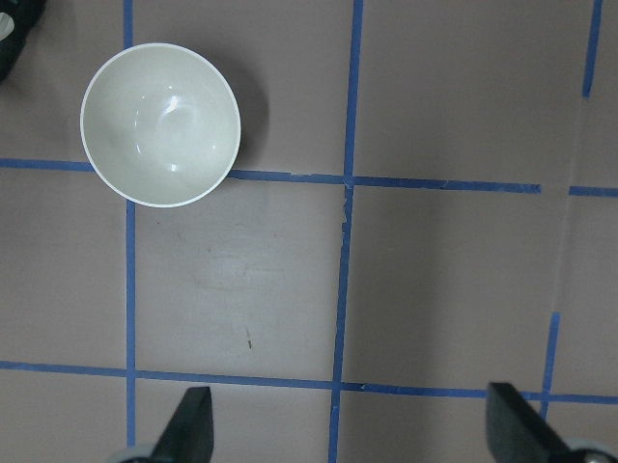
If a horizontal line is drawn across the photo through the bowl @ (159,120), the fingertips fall below it.
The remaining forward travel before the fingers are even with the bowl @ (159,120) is 33.7 cm.
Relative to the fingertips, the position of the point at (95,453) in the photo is lower.
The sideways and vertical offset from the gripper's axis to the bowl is 17.8 cm left and 14.2 cm up.
